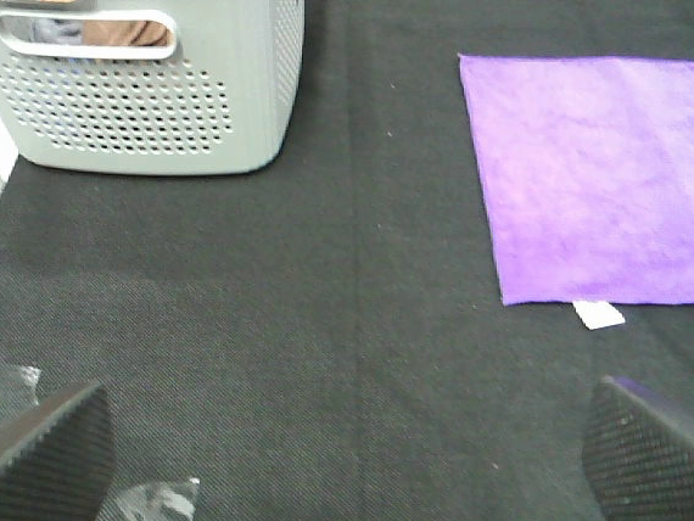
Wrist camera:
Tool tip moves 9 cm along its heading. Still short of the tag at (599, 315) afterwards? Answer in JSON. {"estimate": true}
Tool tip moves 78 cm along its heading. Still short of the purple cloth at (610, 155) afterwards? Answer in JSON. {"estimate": false}
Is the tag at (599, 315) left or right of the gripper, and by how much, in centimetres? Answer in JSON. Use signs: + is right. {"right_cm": 14.8}
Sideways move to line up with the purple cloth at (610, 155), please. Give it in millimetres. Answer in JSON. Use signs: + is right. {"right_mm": 192}
